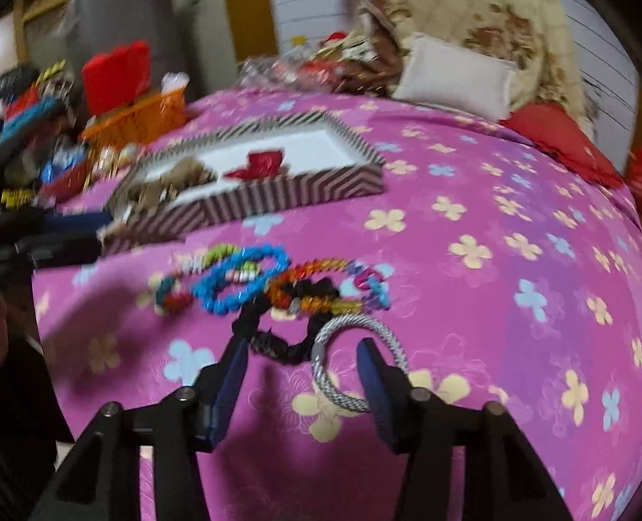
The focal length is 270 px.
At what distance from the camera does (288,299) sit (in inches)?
6.58

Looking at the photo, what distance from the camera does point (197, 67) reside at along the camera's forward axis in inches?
52.54

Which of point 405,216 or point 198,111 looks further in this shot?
point 198,111

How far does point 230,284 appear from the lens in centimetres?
19.3

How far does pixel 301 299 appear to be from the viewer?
0.543 ft

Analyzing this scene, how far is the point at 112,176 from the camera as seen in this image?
1.397 feet

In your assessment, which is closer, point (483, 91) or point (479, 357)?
point (479, 357)

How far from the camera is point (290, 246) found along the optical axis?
0.722 feet

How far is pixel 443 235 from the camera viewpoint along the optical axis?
0.22 meters

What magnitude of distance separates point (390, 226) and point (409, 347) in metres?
0.12

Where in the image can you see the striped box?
[268,191]

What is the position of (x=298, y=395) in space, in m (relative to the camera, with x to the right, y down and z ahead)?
(-0.012, 0.075, 0.134)

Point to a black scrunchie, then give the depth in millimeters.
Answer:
[277,346], 141 millimeters

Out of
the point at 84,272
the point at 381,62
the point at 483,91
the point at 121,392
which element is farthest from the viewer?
the point at 381,62

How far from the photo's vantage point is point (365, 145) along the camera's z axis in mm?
281

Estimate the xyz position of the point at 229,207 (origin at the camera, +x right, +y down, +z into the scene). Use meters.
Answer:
(-0.085, -0.051, 0.236)

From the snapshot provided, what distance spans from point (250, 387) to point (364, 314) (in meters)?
0.09

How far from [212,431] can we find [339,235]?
18.8 centimetres

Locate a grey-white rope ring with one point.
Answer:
[355, 364]

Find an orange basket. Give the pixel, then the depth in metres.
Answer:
[139,116], 0.480 metres

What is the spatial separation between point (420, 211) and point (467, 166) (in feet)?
0.56
